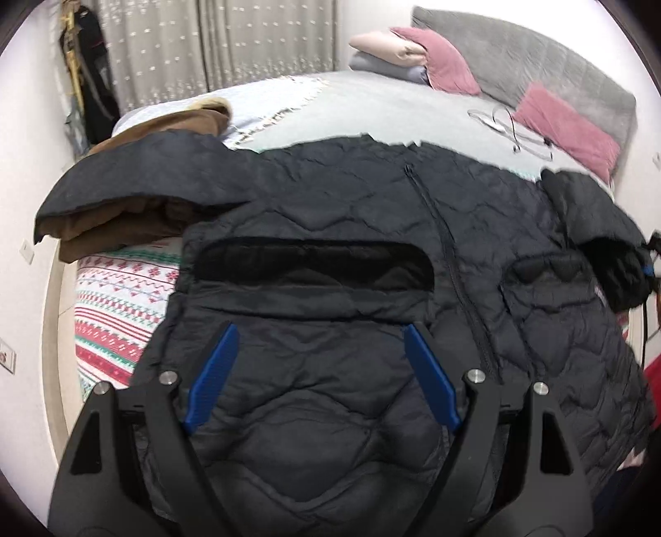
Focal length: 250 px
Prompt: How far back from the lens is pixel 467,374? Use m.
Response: around 0.071 m

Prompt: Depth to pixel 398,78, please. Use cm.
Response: around 121.9 cm

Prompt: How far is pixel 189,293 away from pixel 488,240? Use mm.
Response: around 333 mm

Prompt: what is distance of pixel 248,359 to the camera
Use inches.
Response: around 6.9 in

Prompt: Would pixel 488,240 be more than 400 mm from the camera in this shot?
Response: no

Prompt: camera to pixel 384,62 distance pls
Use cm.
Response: around 121.3 cm

